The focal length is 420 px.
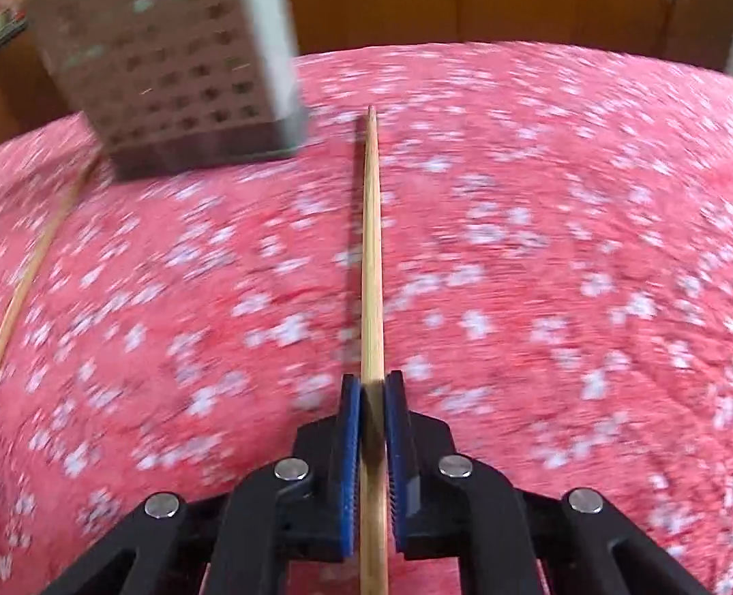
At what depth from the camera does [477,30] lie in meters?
1.12

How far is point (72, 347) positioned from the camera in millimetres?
153

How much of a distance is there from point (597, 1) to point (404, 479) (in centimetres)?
153.2

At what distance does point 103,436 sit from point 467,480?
12.9 cm

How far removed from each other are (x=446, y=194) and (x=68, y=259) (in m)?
0.20

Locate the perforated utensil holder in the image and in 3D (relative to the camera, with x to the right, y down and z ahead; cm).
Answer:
(168, 63), at (-9.7, -11.2, 16.5)

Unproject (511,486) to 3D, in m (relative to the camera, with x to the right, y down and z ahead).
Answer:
(0.027, 0.036, 0.072)

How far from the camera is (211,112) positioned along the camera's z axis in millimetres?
191

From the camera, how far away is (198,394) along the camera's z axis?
0.14 m

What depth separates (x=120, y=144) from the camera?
0.21m

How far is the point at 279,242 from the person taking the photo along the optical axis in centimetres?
17.4

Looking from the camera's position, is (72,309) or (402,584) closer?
(402,584)

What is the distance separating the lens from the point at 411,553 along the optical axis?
0.223ft

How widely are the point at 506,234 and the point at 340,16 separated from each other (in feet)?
4.19

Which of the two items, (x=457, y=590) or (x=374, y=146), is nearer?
(x=457, y=590)

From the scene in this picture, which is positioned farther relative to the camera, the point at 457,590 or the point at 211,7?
the point at 211,7

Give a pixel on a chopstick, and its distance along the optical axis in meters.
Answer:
(371, 246), 0.160 meters

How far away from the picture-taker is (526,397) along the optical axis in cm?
12.3

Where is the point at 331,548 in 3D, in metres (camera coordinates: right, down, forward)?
(-0.007, 0.046, 0.067)
